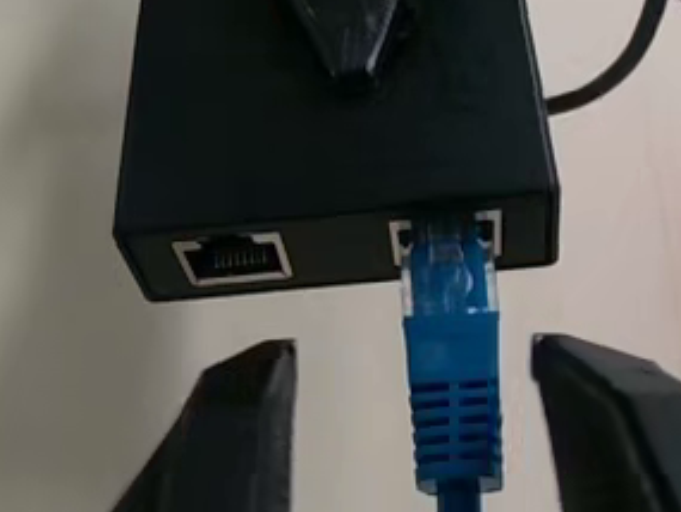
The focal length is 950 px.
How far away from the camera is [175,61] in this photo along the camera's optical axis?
13.1 cm

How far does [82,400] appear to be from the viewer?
0.710ft

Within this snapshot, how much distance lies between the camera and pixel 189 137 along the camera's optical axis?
125 mm

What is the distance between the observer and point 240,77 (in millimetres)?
128

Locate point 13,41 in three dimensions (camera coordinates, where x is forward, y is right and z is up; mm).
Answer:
(260, -91, 59)

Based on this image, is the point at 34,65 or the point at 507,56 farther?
the point at 34,65

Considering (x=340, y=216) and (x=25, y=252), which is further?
(x=25, y=252)

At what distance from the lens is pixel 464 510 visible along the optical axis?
10.3 cm

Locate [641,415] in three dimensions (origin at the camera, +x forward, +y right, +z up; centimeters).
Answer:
(7.6, 2.4, -1.3)

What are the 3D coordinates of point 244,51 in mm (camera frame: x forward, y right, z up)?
(129, -13, 28)

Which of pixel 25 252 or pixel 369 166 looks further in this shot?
pixel 25 252

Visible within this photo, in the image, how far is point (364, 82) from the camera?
0.121m

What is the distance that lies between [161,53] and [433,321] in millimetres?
56

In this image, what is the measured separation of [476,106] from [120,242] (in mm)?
49

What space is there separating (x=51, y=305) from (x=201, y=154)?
116 mm

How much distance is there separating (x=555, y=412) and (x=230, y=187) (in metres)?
0.050

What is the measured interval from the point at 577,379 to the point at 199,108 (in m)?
0.065

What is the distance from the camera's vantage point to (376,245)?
121mm

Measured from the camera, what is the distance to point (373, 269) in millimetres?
125

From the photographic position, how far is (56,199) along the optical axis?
242 millimetres

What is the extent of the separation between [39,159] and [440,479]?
0.573 feet
